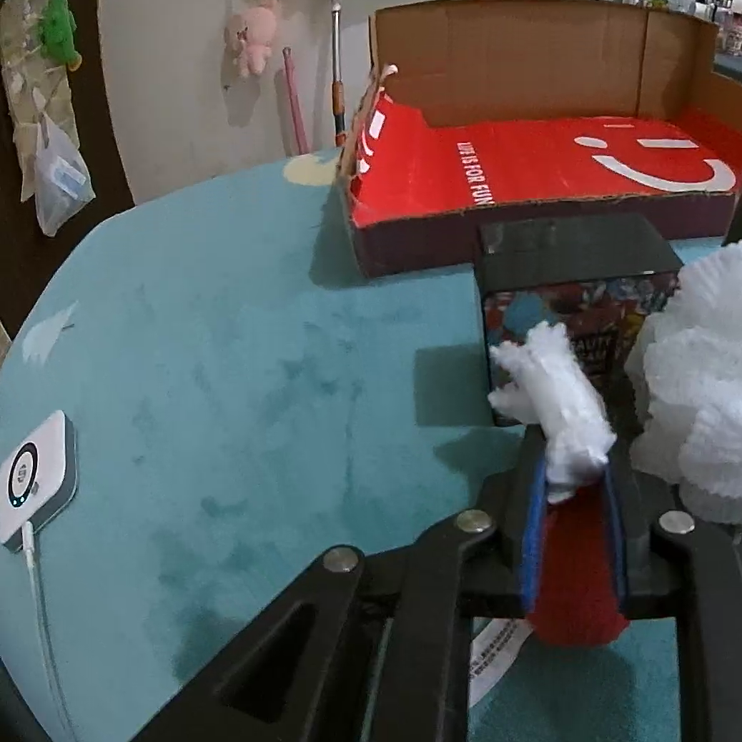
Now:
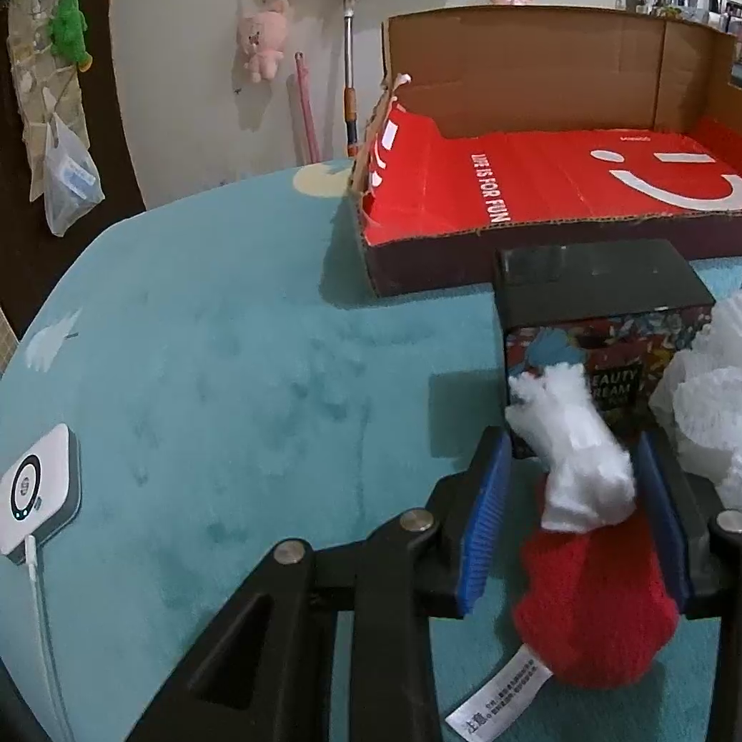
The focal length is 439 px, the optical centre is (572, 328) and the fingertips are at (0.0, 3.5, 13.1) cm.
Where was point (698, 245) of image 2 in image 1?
[679, 226]
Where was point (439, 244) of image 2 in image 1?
[424, 225]
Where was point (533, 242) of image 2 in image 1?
[513, 219]
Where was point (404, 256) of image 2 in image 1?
[391, 238]
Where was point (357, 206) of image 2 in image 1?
[345, 191]
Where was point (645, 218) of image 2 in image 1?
[623, 197]
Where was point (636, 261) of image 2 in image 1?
[608, 231]
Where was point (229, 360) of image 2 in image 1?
[224, 345]
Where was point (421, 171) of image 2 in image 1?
[408, 158]
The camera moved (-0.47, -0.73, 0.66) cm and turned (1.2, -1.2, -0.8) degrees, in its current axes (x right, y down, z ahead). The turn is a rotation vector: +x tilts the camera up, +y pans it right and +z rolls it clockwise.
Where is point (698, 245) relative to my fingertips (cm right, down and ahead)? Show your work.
Same point in image 1: (679, 226)
Lens distortion: too large to triangulate
Estimated depth: about 25.3 cm
Right of the camera: about 7.5 cm
Down from the camera: about -5.0 cm
Offset = (right, down, depth) - fingertips = (7.5, -5.0, 25.3) - (0.0, 3.5, 13.1) = (7.5, -8.5, 12.2) cm
Between the fingers? no
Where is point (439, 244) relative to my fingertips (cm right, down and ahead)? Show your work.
Same point in image 1: (424, 225)
Lens distortion: too large to triangulate
Estimated depth: about 20.2 cm
Right of the camera: about -6.4 cm
Down from the camera: about -4.0 cm
Offset = (right, down, depth) - fingertips = (-6.4, -4.0, 20.2) - (0.0, 3.5, 13.1) = (-6.4, -7.5, 7.1) cm
Between the fingers? no
